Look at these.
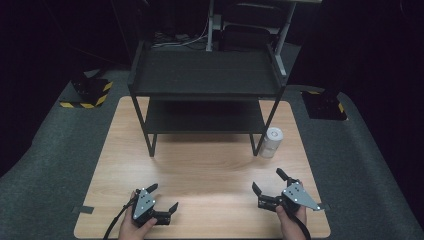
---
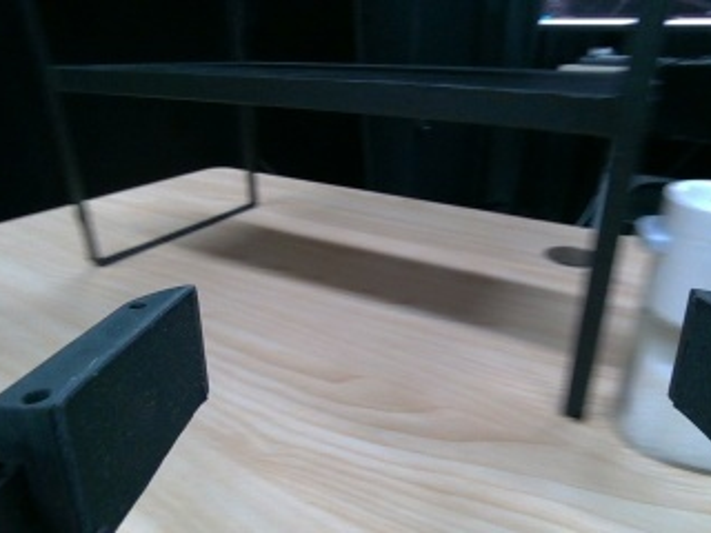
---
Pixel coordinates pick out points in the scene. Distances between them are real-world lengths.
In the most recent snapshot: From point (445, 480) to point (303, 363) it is 13 centimetres.
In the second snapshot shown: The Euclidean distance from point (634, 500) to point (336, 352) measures 20 centimetres.
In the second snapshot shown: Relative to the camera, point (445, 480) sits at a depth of 24 centimetres.
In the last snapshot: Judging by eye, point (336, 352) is 35 centimetres from the camera.
